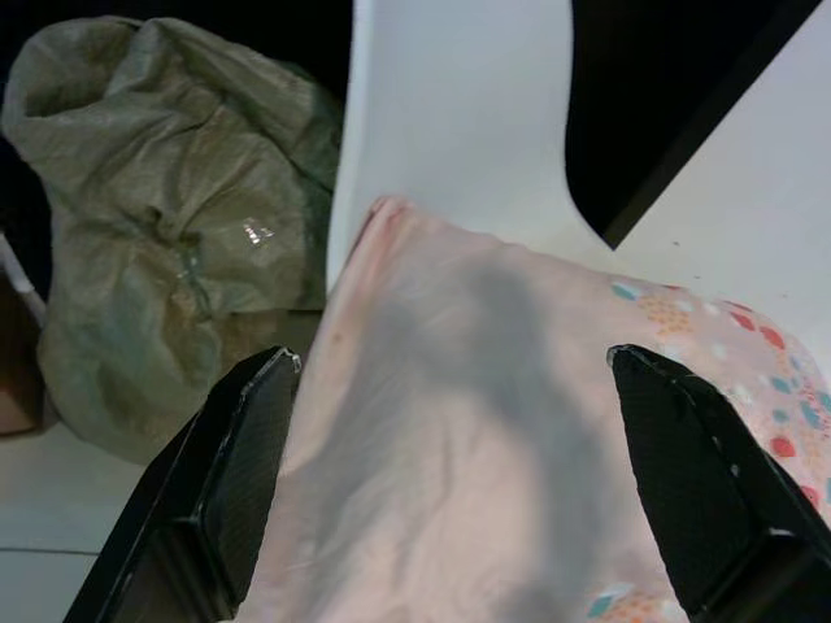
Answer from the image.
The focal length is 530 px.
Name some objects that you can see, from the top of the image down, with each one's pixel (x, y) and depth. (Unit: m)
1. green plastic bag: [187, 173]; 0.509 m
2. brown cardboard box: [21, 383]; 0.744 m
3. pink floral cloth: [456, 451]; 0.385 m

